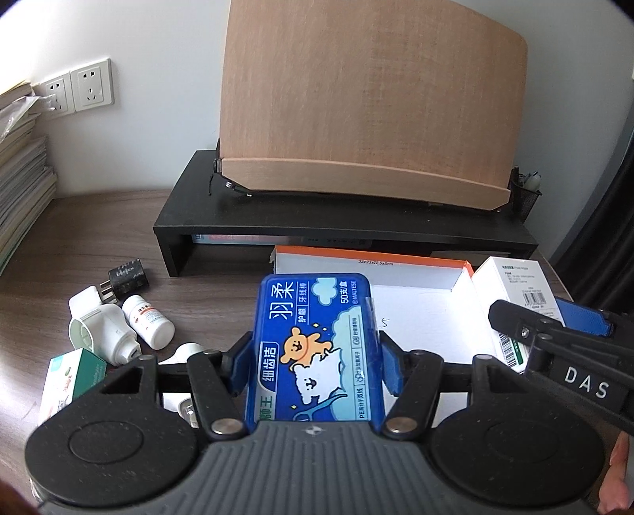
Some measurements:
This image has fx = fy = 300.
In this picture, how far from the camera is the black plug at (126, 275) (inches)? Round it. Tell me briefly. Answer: The black plug at (126, 275) has a depth from the camera of 11in.
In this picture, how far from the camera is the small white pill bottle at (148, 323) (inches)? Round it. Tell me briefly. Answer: The small white pill bottle at (148, 323) has a depth from the camera of 9in.
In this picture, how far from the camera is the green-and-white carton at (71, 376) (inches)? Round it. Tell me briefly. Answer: The green-and-white carton at (71, 376) has a depth from the camera of 7in.
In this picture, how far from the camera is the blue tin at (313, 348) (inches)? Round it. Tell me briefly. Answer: The blue tin at (313, 348) has a depth from the camera of 5in.
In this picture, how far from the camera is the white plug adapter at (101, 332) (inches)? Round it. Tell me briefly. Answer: The white plug adapter at (101, 332) has a depth from the camera of 8in.
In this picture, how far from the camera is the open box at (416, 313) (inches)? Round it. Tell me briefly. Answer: The open box at (416, 313) has a depth from the camera of 12in.
